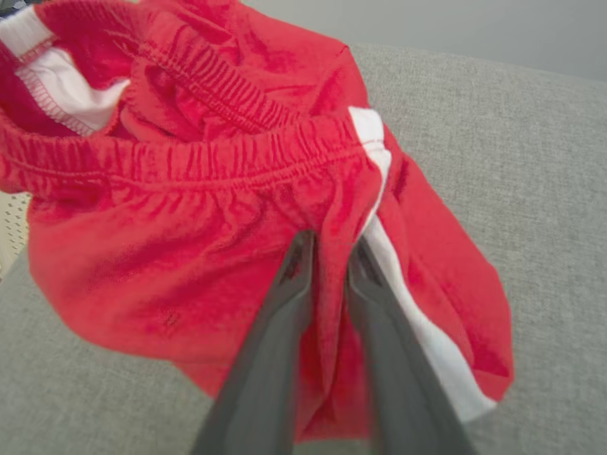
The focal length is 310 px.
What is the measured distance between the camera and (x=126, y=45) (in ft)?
0.568

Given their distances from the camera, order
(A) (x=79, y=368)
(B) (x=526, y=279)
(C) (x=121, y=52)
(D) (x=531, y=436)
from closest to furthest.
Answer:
(D) (x=531, y=436)
(B) (x=526, y=279)
(A) (x=79, y=368)
(C) (x=121, y=52)

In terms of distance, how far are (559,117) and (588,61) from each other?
1.088 ft

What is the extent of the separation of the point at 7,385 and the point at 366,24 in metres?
0.501

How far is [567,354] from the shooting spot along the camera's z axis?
4.13 inches

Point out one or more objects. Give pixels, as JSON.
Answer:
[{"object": "garment", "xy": [188, 266]}]

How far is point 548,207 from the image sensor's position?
130 millimetres

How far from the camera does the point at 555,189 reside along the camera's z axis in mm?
134

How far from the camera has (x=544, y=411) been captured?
10.0 cm

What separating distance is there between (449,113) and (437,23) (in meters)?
0.311

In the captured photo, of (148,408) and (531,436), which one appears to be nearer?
(531,436)

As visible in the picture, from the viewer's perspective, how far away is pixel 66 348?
15.1 centimetres

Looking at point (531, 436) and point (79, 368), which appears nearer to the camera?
point (531, 436)

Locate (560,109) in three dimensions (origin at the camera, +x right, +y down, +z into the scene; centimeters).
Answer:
(14.7, -6.8, 15.6)

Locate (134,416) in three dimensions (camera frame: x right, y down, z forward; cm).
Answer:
(-6.7, 7.5, 13.0)

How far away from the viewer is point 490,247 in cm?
12.7

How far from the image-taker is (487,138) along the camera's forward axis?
15.4 cm

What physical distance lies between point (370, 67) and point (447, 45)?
0.293 m
